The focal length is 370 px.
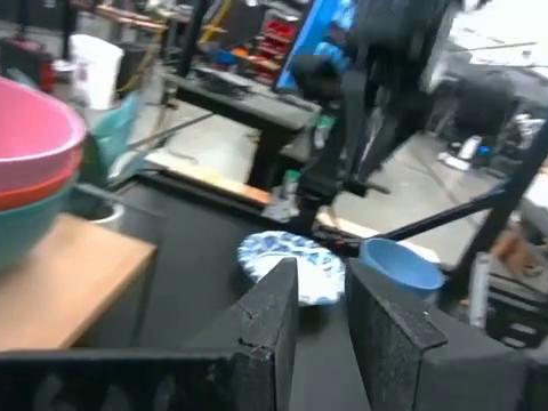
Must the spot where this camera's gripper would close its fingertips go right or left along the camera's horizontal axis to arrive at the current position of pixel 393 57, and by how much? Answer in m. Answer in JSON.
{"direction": "right", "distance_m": 0.079}

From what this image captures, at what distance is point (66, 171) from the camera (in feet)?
0.792

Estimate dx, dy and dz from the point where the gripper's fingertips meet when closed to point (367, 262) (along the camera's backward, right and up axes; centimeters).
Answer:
(-53.7, 15.0, -8.0)

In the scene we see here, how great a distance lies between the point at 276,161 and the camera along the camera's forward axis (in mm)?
1162

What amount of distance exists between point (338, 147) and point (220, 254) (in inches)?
11.28

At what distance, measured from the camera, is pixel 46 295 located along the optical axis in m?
0.254

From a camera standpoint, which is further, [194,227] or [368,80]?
[194,227]

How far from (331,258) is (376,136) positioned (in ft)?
1.283

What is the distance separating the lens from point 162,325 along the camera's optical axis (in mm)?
454

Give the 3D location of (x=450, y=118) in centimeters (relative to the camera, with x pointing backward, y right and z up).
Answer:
(-30.3, 14.7, 7.3)

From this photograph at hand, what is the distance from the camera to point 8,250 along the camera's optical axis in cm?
22.5

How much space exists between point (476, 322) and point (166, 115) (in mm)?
1110

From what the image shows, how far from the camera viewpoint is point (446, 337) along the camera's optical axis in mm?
60

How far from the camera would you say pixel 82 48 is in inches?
139.92

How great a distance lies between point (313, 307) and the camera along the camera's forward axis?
57.5cm

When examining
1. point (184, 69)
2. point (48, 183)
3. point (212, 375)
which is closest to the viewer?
point (212, 375)

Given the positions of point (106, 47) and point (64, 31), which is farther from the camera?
point (64, 31)

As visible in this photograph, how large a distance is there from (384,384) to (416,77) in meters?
0.265

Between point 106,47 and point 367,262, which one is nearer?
point 367,262

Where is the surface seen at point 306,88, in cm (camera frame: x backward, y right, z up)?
(-36.5, 3.2, 11.5)

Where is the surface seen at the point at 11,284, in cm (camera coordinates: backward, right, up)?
(-25.3, -17.6, -5.3)

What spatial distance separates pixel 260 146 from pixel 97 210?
0.730 meters

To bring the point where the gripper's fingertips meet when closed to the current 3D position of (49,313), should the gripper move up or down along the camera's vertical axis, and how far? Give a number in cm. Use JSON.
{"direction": "down", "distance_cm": 5.0}

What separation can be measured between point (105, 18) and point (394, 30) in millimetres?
5255

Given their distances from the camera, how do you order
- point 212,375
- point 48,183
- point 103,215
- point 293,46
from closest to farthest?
1. point 212,375
2. point 48,183
3. point 103,215
4. point 293,46

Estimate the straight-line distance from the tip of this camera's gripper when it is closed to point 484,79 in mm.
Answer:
228

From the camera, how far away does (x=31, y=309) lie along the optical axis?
0.790 feet
